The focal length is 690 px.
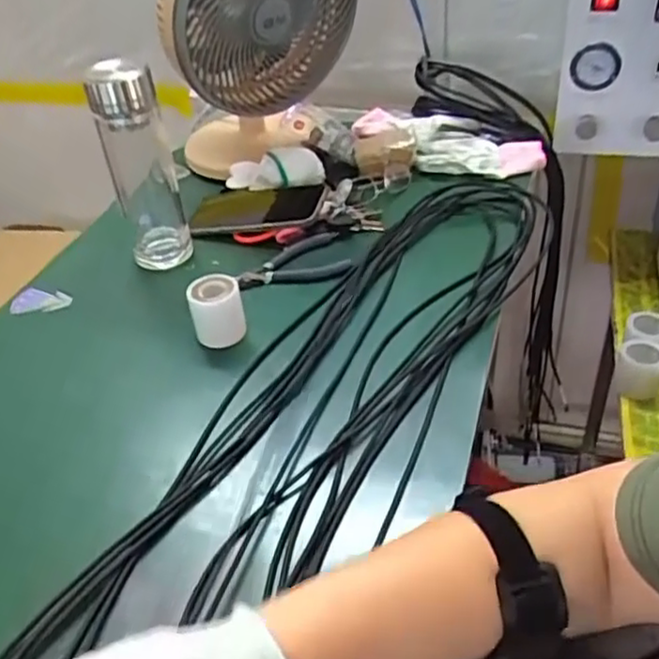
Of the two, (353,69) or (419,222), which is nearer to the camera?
(419,222)

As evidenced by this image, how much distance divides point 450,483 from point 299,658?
10.46 inches

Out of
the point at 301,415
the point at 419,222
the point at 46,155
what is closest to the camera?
the point at 301,415

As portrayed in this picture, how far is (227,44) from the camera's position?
0.692 metres

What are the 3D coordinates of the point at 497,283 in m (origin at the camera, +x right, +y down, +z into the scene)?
(0.161, -0.044, 0.656)

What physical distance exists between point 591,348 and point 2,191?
4.421 ft

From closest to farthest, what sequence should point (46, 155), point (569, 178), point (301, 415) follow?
point (301, 415), point (569, 178), point (46, 155)

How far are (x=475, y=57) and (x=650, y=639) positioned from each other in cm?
91.1

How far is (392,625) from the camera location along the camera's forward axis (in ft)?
1.169

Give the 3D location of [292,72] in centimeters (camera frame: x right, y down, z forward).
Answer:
(-4.5, -31.4, 83.8)

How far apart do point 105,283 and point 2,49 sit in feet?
2.995

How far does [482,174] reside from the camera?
82.4 cm

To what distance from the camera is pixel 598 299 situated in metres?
1.318

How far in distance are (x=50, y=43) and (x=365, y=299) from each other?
946mm

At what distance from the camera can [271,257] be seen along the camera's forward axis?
723 mm

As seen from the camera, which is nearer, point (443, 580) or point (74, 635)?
point (443, 580)

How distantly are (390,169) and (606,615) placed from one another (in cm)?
58.5

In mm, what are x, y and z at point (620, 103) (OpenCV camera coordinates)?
(368, -285, 865)

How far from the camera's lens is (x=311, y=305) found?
2.195 ft

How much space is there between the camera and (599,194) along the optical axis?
116.4cm

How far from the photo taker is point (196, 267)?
73.9 cm

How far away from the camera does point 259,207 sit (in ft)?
2.822

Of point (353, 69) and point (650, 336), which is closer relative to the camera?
point (650, 336)
